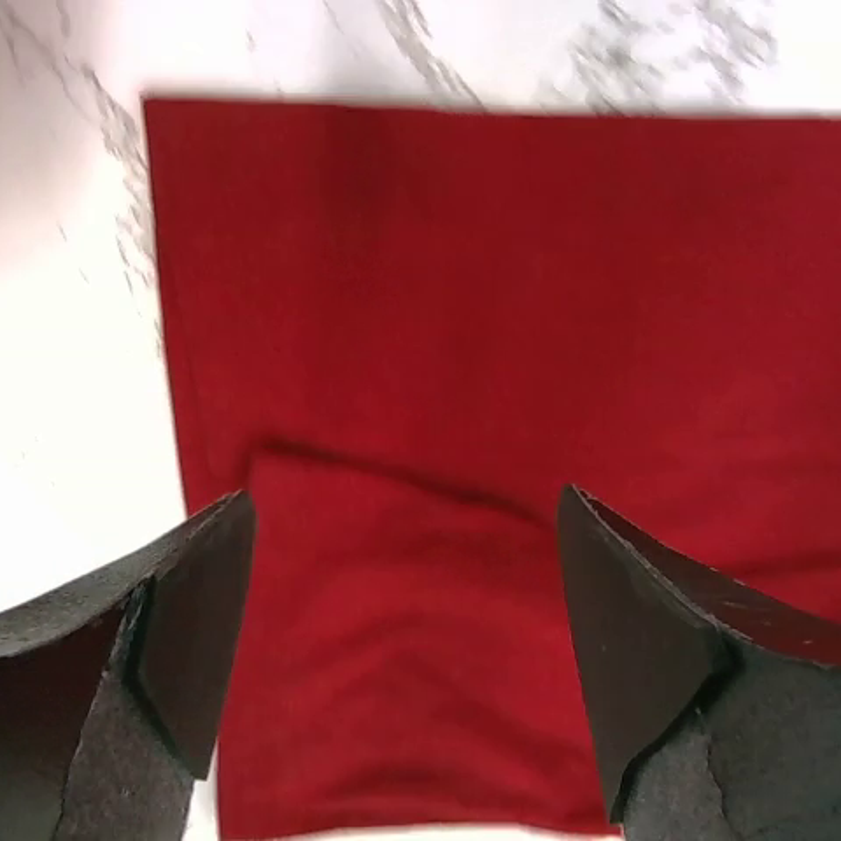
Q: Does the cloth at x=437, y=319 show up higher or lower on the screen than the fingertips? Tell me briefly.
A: In the shot, the cloth at x=437, y=319 appears higher than the fingertips.
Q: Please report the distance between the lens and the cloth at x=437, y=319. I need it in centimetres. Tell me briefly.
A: Estimated at 23.5 cm.
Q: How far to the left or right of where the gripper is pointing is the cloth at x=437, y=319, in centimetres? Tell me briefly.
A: Looks like 1.1 cm right.
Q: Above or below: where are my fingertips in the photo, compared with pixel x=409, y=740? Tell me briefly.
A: The fingertips appear above pixel x=409, y=740 in the photo.
